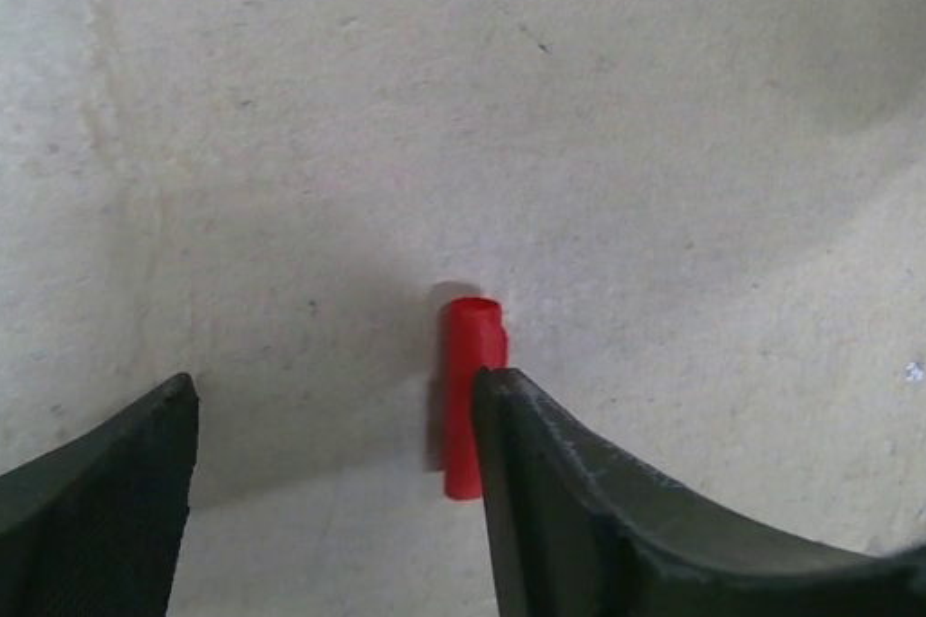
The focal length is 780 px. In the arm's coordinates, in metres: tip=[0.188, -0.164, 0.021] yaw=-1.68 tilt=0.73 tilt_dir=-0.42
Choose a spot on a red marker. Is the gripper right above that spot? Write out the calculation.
Red marker: pixel (472, 314)
Where the gripper would land: (336, 362)
Error right in the picture ≈ 0.027 m
Error up in the picture ≈ 0.010 m
Picture right, in the arm's axes = (cos(yaw), sin(yaw)) = (cos(-1.68), sin(-1.68)) = (-0.109, -0.994)
Picture up, in the arm's axes = (-sin(yaw), cos(yaw)) = (0.994, -0.109)
Move = error right · picture right + error up · picture up = 0.027 · (-0.109, -0.994) + 0.010 · (0.994, -0.109) = (0.007, -0.028) m
Goal = tip + move = (0.188, -0.164) + (0.007, -0.028) = (0.195, -0.192) m
Length of the move = √(0.007² + (-0.028)²) = 0.029 m
Lined up (within 0.02 m)? 0.029 ≥ 0.02, so no
